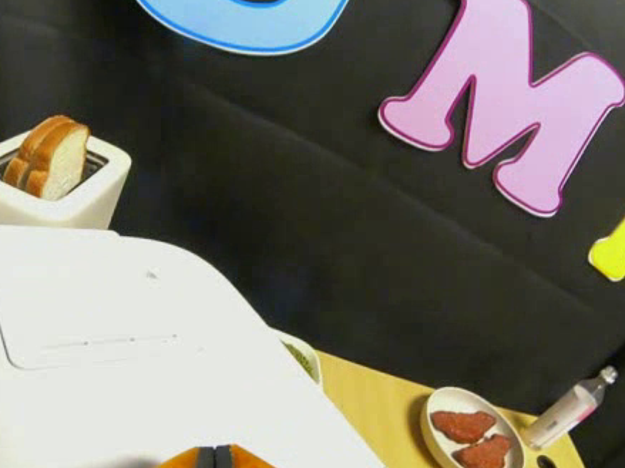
depth at the rice cooker at (66, 389) (centimetres) = 15.5
camera range to the spot at pixel (375, 100) (centimetres) = 54.8
the spot at pixel (46, 96) range from camera (centimetres) = 46.7
more distant: the spot at pixel (434, 379) or the spot at pixel (163, 406) = spot at pixel (434, 379)
larger camera distance the spot at pixel (108, 117) or the spot at pixel (486, 336) = spot at pixel (486, 336)
the rice cooker at (66, 389) → the spot at pixel (486, 336) length (centimetres) = 74.9
distance the spot at pixel (46, 96) to the spot at pixel (163, 406) (centimetres) = 48.3
distance between the spot at pixel (375, 100) and the spot at pixel (434, 379) (centimetres) = 56.7
